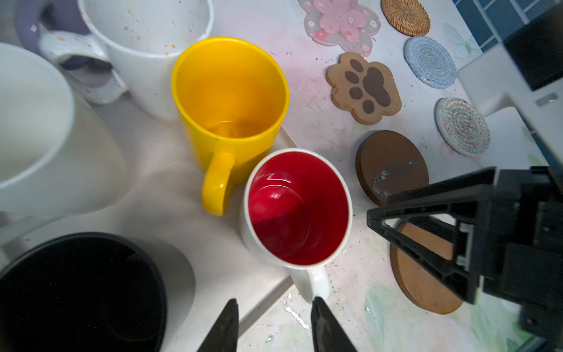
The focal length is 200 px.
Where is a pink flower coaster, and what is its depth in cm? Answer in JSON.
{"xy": [341, 22], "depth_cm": 32.9}
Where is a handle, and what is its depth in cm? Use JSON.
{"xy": [218, 187], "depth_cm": 13.3}
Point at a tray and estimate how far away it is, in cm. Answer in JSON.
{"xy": [159, 210], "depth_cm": 19.6}
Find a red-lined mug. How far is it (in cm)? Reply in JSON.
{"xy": [296, 210], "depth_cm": 20.6}
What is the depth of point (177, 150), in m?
0.214
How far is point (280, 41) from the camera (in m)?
0.287
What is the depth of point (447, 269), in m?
0.127
